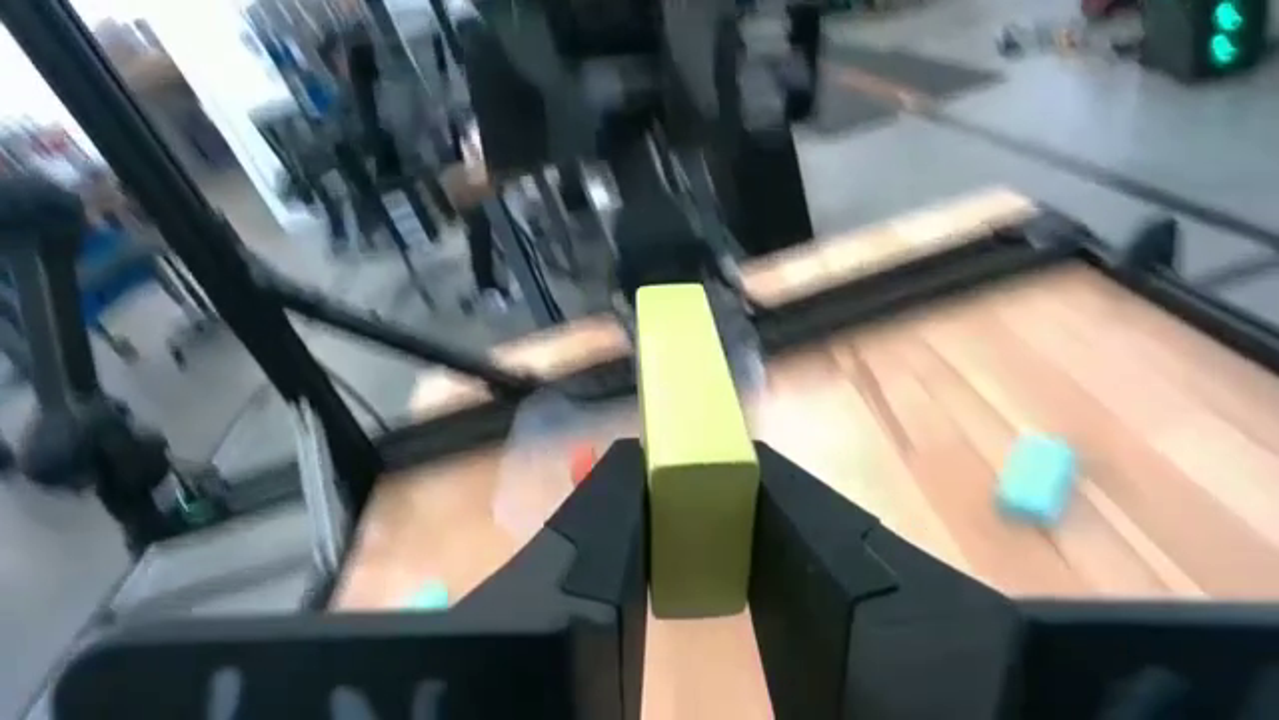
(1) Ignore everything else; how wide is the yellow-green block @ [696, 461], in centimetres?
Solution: roughly 1.5cm
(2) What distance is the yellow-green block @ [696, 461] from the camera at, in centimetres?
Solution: 8.4cm from the camera.
